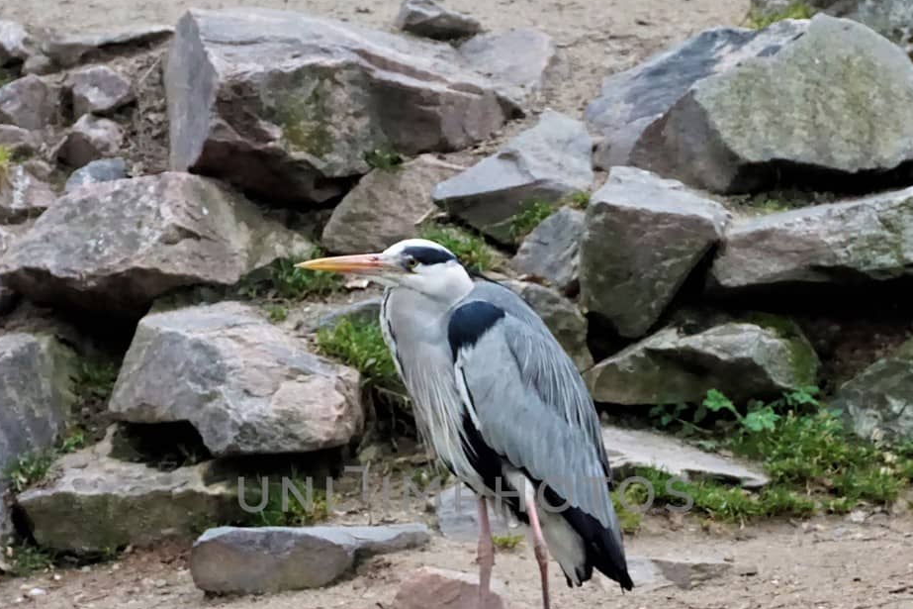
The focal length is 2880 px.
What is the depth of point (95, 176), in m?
15.953
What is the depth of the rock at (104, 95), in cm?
1693.7
